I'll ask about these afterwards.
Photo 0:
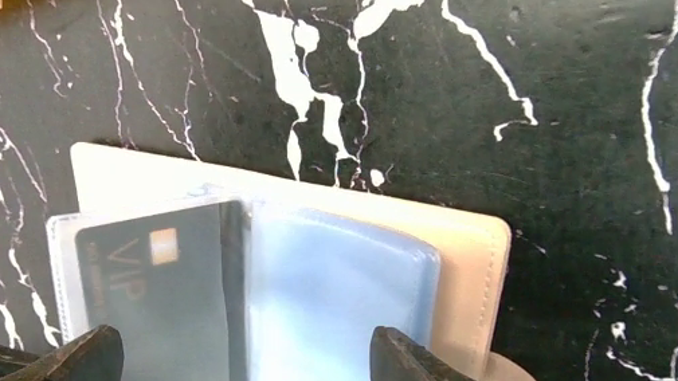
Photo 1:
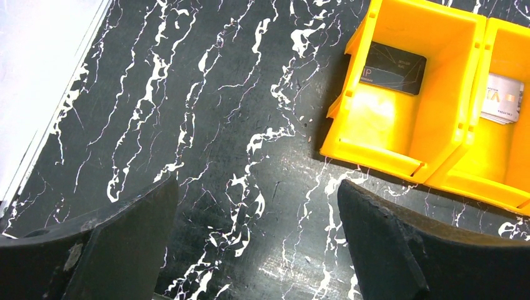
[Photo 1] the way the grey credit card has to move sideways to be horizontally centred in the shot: left.
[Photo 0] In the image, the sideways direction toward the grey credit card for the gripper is left.
